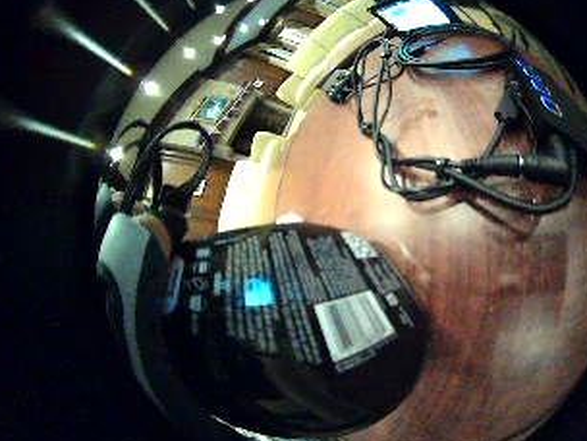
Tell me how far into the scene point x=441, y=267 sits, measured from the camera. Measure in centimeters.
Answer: 6.4 cm
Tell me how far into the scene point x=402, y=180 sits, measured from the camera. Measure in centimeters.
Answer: 10.1 cm
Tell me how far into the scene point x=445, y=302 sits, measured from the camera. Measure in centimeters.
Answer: 5.4 cm
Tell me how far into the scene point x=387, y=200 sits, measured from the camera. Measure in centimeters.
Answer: 12.1 cm
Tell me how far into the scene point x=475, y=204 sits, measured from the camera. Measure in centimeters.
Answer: 4.8 cm
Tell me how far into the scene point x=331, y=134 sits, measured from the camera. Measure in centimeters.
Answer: 24.4 cm
